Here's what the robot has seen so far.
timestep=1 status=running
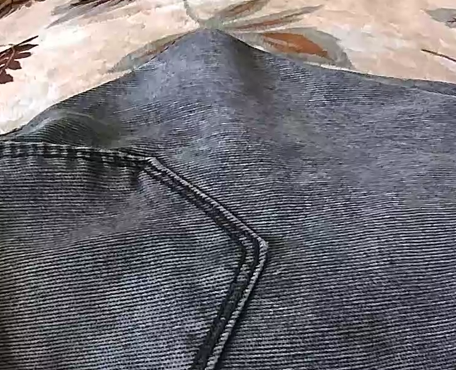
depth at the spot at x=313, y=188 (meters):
0.14
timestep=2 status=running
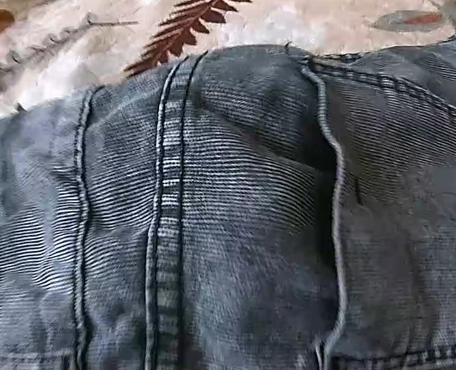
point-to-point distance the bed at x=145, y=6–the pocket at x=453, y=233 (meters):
0.29
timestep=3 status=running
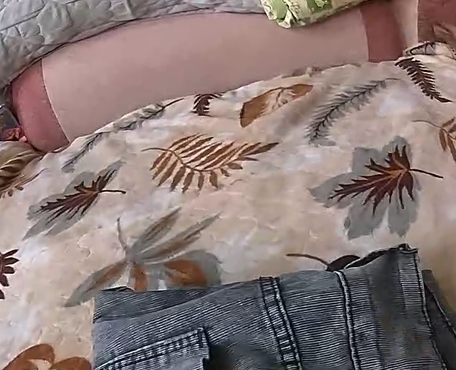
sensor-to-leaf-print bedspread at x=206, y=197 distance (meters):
0.42
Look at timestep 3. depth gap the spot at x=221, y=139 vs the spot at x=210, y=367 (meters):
0.34
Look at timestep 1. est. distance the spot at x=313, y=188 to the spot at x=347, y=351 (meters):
0.06
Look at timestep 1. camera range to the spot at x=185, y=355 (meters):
0.10
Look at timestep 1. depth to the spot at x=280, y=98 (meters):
0.17
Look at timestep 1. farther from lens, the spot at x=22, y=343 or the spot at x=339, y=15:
spot at x=339, y=15
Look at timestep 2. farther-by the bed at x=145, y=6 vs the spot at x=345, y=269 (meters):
0.20
